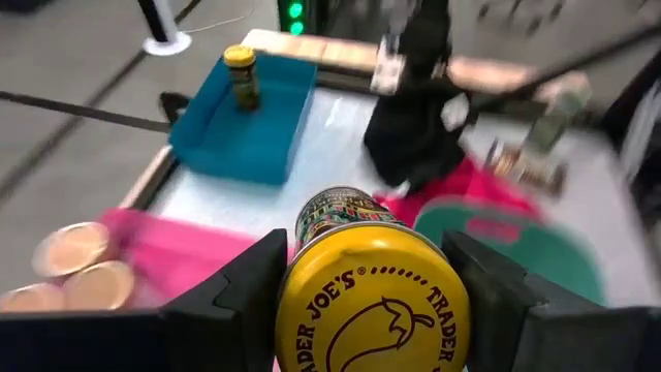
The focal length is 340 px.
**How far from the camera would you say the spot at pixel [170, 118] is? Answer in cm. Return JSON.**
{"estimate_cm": 63.1}

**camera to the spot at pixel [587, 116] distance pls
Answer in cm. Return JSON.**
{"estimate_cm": 62.7}

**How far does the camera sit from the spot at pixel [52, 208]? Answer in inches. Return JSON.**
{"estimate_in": 58.5}

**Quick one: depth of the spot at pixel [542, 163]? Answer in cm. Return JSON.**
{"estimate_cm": 56.7}

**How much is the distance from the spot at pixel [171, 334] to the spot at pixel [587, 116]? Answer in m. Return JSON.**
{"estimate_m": 0.788}

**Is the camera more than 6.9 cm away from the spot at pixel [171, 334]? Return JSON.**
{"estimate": false}

